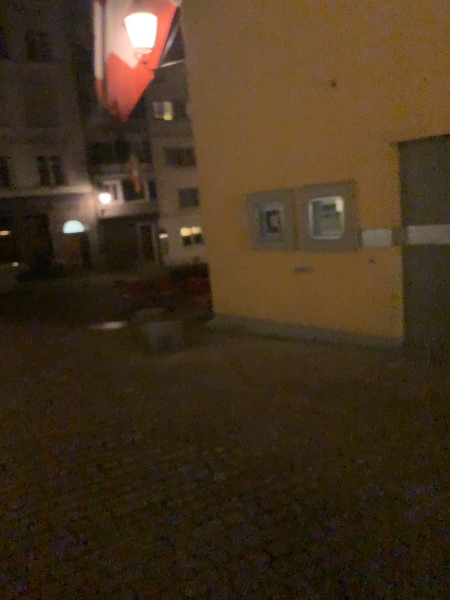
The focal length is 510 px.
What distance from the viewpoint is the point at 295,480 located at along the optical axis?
114 inches

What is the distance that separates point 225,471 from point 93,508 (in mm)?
782

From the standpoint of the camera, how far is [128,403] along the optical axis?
4422 millimetres

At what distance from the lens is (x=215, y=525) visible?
8.27ft

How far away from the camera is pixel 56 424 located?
4.09m

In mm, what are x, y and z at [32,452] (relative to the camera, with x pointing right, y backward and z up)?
(-1357, -3596, -1128)

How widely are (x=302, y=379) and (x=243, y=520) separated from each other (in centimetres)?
225

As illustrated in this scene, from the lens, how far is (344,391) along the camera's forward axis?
14.0ft

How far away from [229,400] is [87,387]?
5.15ft

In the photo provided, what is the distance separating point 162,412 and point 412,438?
6.32 feet

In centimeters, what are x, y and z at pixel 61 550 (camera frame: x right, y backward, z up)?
(-78, -242, -123)

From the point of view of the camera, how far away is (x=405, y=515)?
2471mm

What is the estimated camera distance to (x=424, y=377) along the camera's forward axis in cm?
429

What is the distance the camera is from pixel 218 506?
106 inches

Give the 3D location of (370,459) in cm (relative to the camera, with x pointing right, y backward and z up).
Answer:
(88, -306, -100)

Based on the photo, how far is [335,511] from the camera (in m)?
2.56
